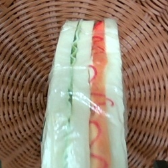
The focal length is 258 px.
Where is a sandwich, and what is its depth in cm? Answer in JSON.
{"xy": [84, 121], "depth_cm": 15.8}
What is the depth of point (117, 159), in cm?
15.0
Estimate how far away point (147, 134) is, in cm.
25.2
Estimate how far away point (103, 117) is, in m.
0.16
